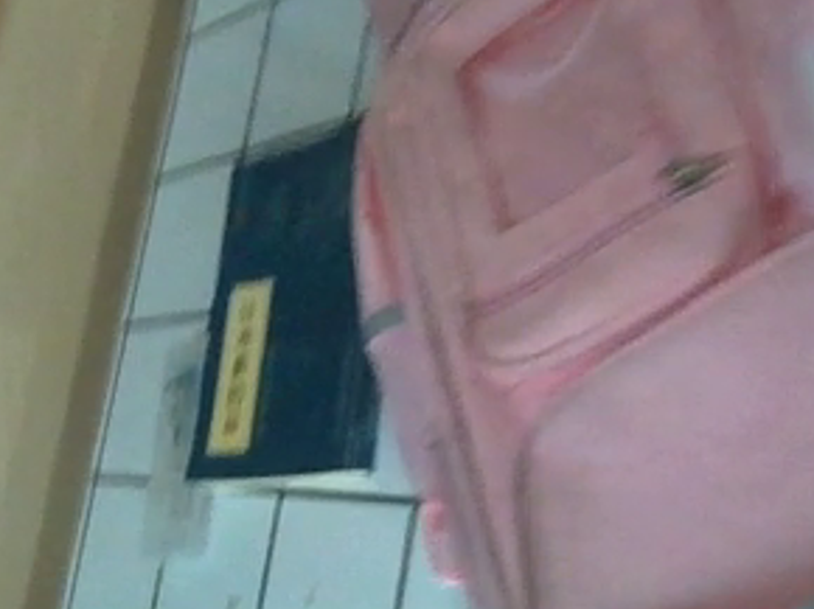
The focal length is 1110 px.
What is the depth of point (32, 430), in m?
0.761
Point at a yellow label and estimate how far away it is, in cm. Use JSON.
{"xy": [248, 310], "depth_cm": 59.5}
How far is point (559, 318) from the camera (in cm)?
36.0
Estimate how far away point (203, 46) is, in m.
0.724
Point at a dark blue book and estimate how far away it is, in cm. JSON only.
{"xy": [290, 402], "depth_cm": 55.0}
